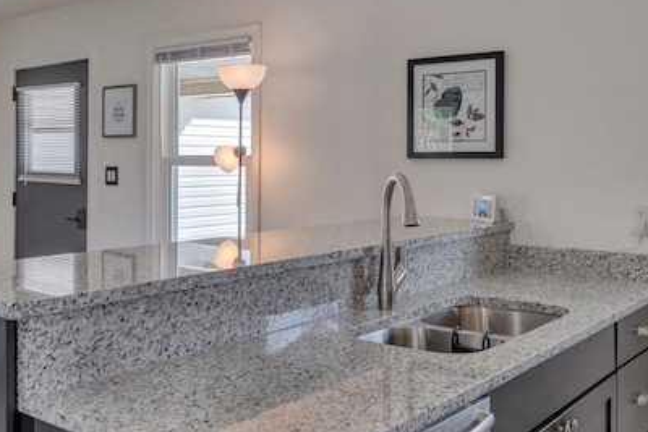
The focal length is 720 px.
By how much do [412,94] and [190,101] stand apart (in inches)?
58.1

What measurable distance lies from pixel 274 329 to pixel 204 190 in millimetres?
2314

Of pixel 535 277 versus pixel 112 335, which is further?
pixel 535 277

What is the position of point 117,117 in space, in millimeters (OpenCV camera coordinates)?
(-1266, -606, 4348)

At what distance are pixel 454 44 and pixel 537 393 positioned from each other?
174 centimetres

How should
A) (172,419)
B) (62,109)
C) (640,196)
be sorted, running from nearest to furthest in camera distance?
(172,419) < (640,196) < (62,109)

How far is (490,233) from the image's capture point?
2775 millimetres

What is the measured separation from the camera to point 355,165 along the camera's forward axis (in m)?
3.35

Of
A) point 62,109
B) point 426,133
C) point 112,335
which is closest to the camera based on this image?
point 112,335

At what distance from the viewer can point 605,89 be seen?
8.76ft

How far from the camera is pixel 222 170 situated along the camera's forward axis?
3.75m

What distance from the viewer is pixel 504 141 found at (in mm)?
2907

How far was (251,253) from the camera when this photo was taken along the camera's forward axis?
1.88 metres

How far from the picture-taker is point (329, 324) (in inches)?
74.2

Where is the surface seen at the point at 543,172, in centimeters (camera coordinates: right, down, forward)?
(86, -17, 283)

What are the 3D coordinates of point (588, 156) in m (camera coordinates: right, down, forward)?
(1.00, -0.23, 2.72)

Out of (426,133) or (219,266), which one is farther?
(426,133)

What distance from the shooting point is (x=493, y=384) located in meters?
1.48

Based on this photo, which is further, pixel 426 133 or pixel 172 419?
pixel 426 133

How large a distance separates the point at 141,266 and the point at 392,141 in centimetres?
178

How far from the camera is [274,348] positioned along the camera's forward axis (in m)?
1.66

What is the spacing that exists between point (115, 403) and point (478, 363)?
753mm

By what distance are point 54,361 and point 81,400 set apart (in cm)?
10
